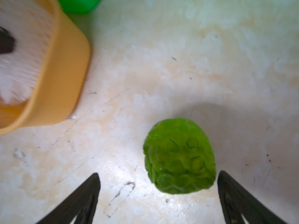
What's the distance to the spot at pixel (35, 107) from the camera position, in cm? 13.9 centimetres.
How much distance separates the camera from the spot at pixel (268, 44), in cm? 13.6 centimetres.
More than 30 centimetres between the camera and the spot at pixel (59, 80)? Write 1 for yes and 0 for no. 0
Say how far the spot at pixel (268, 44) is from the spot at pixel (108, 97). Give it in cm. 20.9 centimetres.
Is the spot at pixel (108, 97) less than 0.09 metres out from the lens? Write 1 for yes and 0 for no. 0
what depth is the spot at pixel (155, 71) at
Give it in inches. 6.7 inches.
